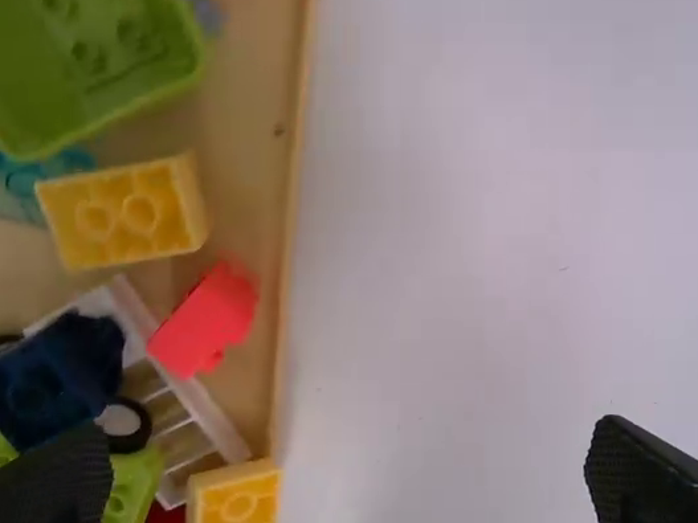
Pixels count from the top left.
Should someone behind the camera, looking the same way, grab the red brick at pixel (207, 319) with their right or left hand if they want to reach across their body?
Right.
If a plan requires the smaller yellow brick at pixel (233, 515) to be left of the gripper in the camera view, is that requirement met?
Yes.
